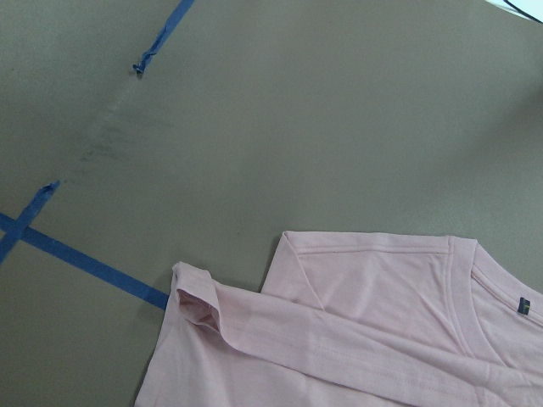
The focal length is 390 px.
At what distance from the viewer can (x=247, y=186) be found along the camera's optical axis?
30.2 centimetres

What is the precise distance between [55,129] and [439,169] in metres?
0.306

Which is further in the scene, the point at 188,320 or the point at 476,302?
the point at 476,302

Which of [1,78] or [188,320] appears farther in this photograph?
[1,78]

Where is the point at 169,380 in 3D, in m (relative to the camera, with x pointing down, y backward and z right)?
(0.112, -0.252, -0.066)

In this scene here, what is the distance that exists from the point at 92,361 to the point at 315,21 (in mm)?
329

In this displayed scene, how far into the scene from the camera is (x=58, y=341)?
25.1 centimetres

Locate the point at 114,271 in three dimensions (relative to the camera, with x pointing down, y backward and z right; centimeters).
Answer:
(4.5, -26.9, -10.8)

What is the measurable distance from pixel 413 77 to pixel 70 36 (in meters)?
0.296

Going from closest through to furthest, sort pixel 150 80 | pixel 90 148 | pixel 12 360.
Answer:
pixel 12 360 < pixel 90 148 < pixel 150 80

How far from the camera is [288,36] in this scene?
13.86 inches

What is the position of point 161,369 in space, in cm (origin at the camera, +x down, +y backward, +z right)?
(10.5, -25.4, -7.1)

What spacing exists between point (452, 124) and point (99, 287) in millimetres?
314

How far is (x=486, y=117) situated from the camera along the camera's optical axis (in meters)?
0.355

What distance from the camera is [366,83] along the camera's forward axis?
348 mm

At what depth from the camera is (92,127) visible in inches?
11.79

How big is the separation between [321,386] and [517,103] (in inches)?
12.15

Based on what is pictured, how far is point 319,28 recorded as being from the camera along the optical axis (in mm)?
360

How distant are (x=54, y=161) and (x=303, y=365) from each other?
0.228 meters

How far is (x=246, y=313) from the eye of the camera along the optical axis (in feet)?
0.885

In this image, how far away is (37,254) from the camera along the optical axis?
26.6cm

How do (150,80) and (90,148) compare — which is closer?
(90,148)

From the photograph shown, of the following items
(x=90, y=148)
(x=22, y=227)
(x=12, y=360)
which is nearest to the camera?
(x=12, y=360)
